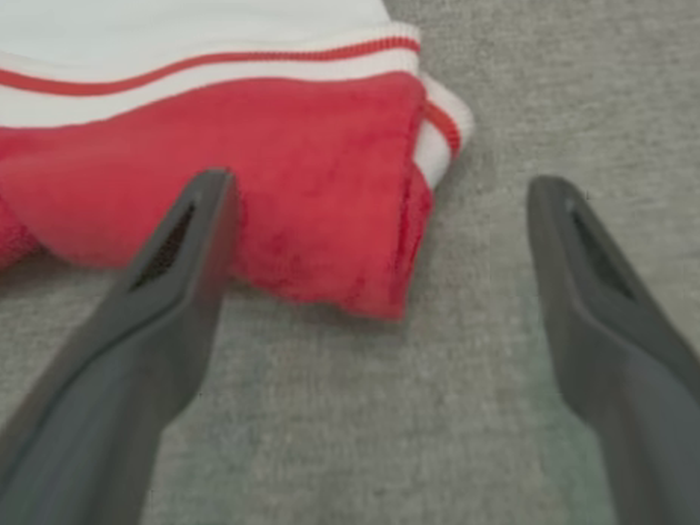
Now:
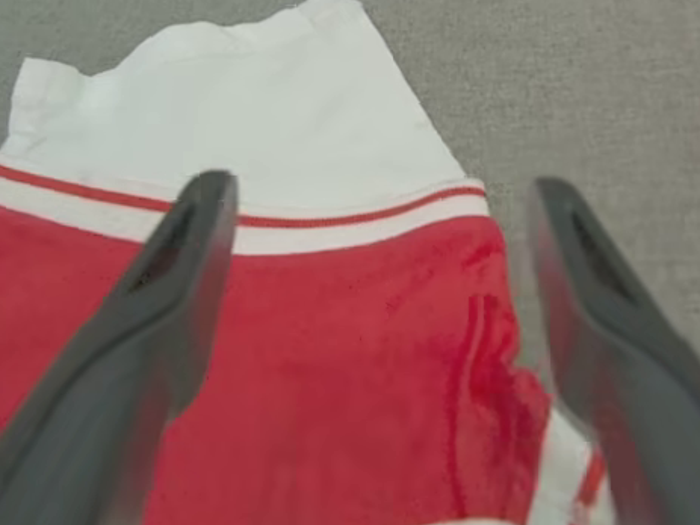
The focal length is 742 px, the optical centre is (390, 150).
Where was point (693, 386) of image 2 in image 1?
on the gripper
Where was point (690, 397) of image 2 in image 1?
on the gripper
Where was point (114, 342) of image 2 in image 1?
on the gripper
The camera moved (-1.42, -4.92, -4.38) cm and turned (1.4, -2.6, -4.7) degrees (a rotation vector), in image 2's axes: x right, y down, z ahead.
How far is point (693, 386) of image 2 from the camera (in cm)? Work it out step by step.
Match in image 1: it moves with the camera, so can't triangulate
Estimated depth ~ 7.2 cm
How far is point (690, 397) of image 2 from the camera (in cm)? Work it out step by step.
Match in image 1: it moves with the camera, so can't triangulate
Estimated depth ~ 7.1 cm
